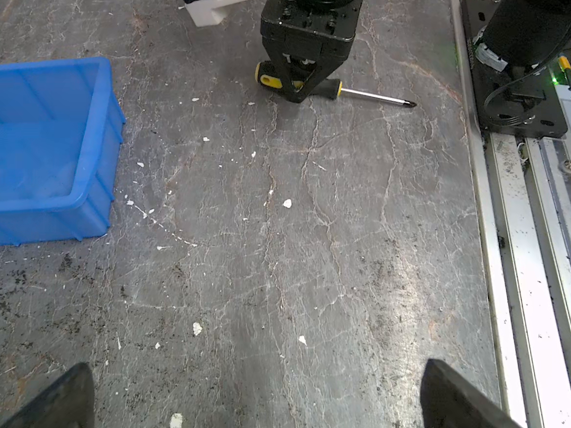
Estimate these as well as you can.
- Which is nearer to the camera, would you say: the spot at <550, 85> or the spot at <284, 82>? Tell me briefly.
- The spot at <284, 82>, by the look of it.
- How far from the spot at <542, 184> is the spot at <550, 85>? Measure in cm. Answer in a sentence.
- It comes to 10.9 cm.
- How far off is the spot at <340, 257> from whoever took this picture? Measure in cm. Tell me briefly.
- Somewhere near 25.7 cm.
- What distance separates the spot at <542, 184> from the camera? Measure in cm. Tell me briefly.
- Estimated at 29.8 cm.
- which of the spot at <38, 30> and the spot at <212, 117> does the camera see from farther away
Answer in a sentence.
- The spot at <38, 30> is the farther one.
- The spot at <157, 215> — depth? Measure in cm. Tell me briefly.
- Somewhere near 26.6 cm.
